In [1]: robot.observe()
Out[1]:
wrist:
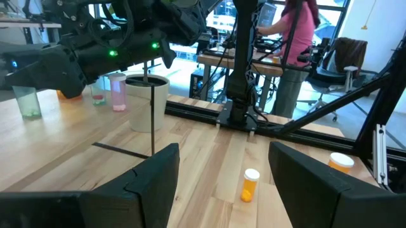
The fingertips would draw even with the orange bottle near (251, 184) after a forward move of 21.2 cm.
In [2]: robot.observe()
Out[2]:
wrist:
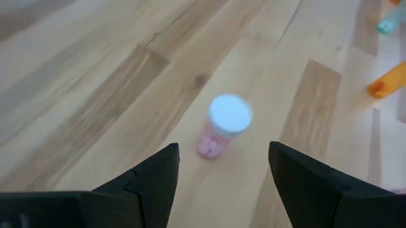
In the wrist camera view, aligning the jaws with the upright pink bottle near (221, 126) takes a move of 0.0 cm left and 0.8 cm up.
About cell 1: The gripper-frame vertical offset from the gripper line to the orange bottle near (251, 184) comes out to 18.9 cm down.
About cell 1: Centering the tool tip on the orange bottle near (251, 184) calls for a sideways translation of 7.4 cm right.
